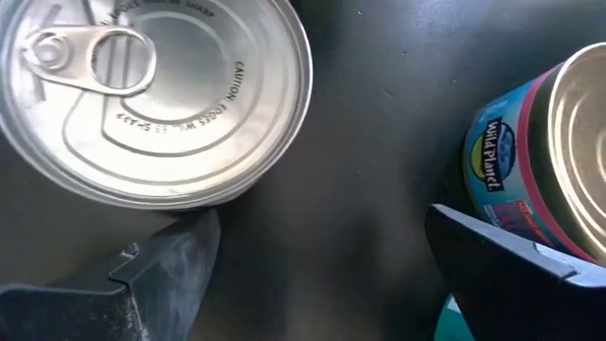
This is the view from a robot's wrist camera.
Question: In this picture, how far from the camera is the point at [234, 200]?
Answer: Around 12.1cm.

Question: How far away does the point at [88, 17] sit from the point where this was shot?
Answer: Close to 8.8cm.

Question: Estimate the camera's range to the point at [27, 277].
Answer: Estimated at 10.1cm.

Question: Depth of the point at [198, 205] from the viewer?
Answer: Around 8.5cm.

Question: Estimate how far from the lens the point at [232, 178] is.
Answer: Close to 8.7cm.

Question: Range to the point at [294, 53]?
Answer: 9.4cm.

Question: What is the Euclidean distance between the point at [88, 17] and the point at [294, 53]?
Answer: Close to 6.0cm.

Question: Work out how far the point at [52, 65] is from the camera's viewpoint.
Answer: It's 8.2cm away.

